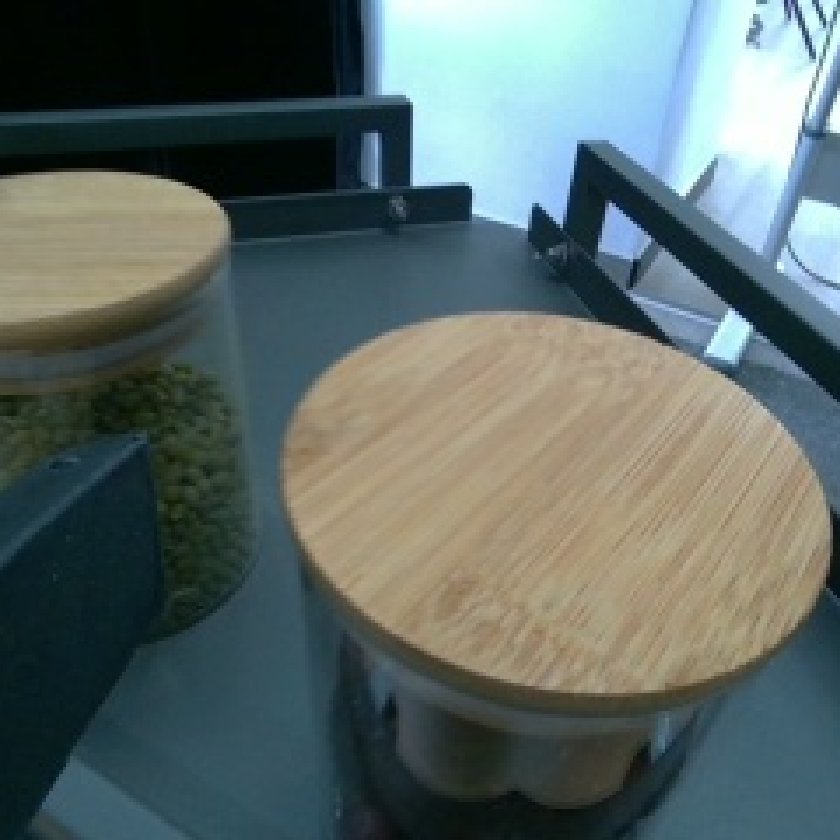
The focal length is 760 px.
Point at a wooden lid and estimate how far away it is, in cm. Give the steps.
Position in the image: (554, 502)
Opposite edges: (288, 514), (827, 514)
Size in the image = 827 - 288 = 539 px
True size: about 6.3 cm
Distance from the camera = focal length * true size / size in the image = 760 * 6.3 / 539 = 8.9 cm
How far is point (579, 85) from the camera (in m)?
1.57
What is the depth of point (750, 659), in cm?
7.4
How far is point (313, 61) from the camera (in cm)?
139.1
